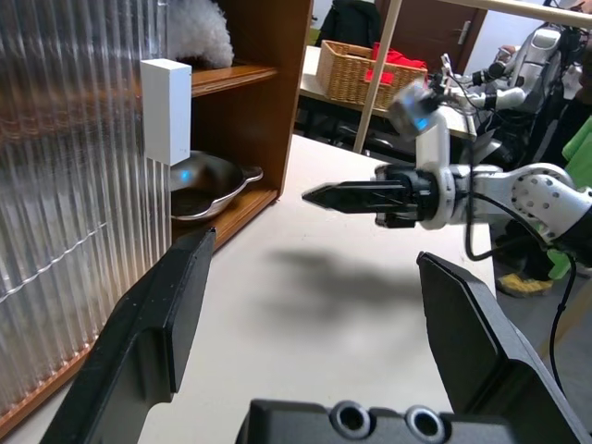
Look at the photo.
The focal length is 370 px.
[request] Looking at this photo, what's the depth of point <452, 401>?
A) 9 centimeters B) 14 centimeters
[reply] A
[request] Looking at this photo, what's the depth of point <67, 366>?
A) 14 centimeters B) 21 centimeters C) 9 centimeters D) 33 centimeters
[reply] B
[request] Looking at this photo, what's the depth of point <560, 228>?
A) 32 centimeters B) 13 centimeters C) 21 centimeters D) 51 centimeters
[reply] A
[request] Looking at this photo, what's the depth of point <302, 302>?
A) 33 centimeters B) 85 centimeters C) 53 centimeters D) 21 centimeters
[reply] A
